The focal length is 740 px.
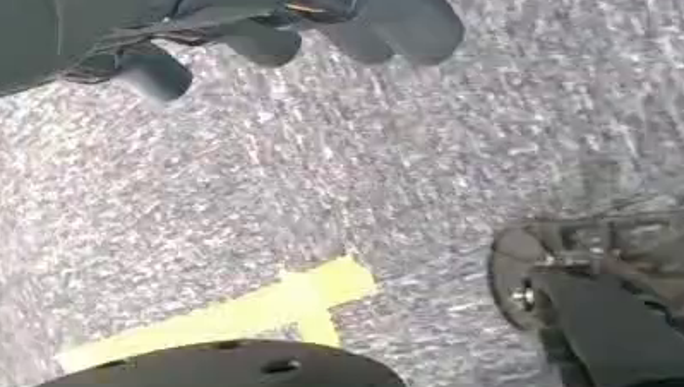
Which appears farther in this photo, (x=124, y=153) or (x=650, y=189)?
(x=124, y=153)

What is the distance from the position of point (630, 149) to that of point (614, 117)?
0.72 inches

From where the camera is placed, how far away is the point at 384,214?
1.494 ft

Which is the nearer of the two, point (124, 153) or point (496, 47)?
point (496, 47)

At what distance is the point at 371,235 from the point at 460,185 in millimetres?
67

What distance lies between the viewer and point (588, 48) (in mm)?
387

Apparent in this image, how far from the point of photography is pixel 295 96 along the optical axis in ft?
1.586

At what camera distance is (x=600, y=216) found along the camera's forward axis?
38.8cm

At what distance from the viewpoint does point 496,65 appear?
413mm

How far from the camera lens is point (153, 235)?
56.3 centimetres

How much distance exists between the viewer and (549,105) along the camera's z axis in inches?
15.72

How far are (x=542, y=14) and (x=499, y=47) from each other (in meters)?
0.028

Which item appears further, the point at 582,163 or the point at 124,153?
the point at 124,153

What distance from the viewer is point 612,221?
0.385 meters

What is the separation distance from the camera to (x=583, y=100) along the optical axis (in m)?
0.390

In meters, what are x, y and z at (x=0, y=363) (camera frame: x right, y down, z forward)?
(-0.331, 0.165, 0.686)

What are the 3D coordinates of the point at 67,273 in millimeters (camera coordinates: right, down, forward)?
(-239, 69, 622)

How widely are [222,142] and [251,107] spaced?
0.119 ft

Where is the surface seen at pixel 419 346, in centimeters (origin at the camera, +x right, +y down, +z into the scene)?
(4.6, 9.4, 44.8)

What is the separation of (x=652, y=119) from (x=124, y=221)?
15.44 inches

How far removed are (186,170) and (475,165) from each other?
0.223m
